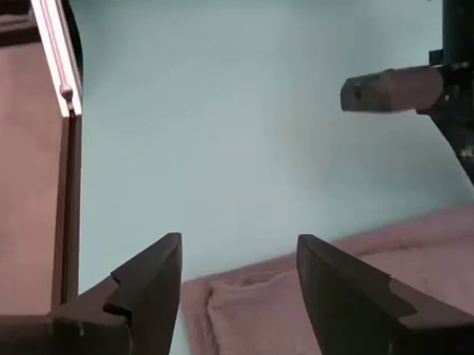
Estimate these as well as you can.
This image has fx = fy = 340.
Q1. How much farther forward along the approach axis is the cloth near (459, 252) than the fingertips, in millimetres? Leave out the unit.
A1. 110

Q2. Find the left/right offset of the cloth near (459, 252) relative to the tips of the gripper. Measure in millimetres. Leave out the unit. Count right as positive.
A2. 168

